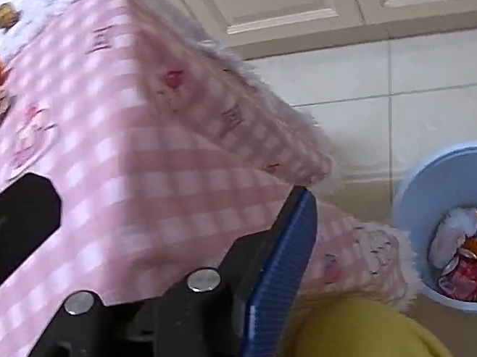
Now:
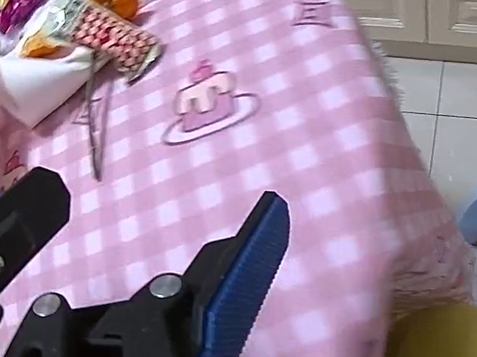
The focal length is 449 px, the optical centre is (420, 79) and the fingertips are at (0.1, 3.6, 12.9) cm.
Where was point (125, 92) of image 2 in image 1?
out of view
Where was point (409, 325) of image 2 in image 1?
[302, 328]
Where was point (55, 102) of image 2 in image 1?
out of view
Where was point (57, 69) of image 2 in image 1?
out of view
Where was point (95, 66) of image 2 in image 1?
out of view
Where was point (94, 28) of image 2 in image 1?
out of view
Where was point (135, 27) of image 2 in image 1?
out of view
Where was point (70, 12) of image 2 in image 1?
out of view
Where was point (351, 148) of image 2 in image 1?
[103, 161]
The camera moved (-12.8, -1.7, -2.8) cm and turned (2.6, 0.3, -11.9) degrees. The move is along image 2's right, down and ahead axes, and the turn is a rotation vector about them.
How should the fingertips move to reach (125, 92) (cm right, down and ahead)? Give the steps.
Match in image 1: out of view, so can't triangulate
Estimated depth ≈ 22.6 cm
Right of the camera ≈ -17.6 cm
Down from the camera ≈ 0.8 cm
From the fingertips = (right, down, depth) − fingertips = (-17.6, 0.8, 22.6) − (0.1, 3.6, 12.9) = (-17.7, -2.8, 9.7) cm
Would the fingertips close on that exact spot? no
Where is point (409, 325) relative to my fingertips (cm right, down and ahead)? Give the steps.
Match in image 1: (302, 328)
Lens distortion: too large to triangulate
Estimated depth ≈ 32.3 cm
Right of the camera ≈ -0.9 cm
Down from the camera ≈ 19.9 cm
From the fingertips = (right, down, depth) − fingertips = (-0.9, 19.9, 32.3) − (0.1, 3.6, 12.9) = (-1.0, 16.3, 19.4) cm
Would the fingertips close on that exact spot? no
